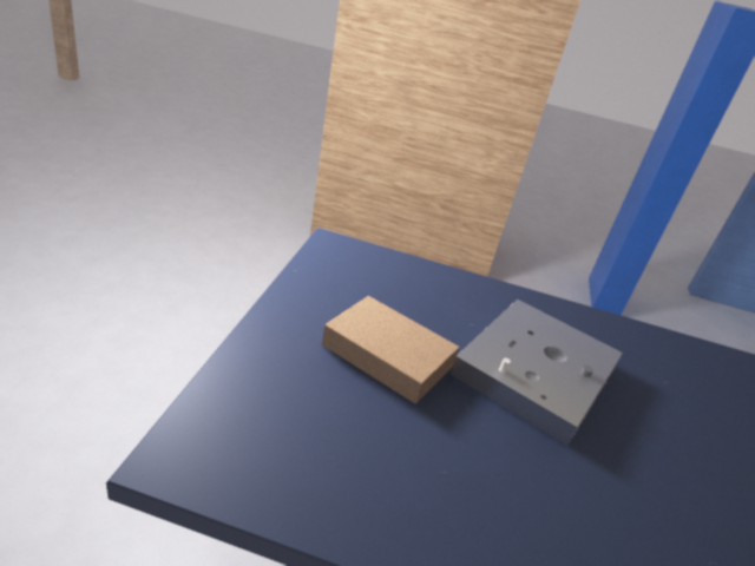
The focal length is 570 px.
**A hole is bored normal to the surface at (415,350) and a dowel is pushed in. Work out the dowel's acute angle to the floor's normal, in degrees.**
0

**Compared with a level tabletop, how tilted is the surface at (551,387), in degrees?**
0

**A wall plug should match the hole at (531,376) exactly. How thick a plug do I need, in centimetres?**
1.9

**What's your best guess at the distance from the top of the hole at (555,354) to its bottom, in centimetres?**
1.0

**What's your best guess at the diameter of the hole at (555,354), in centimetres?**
3.2

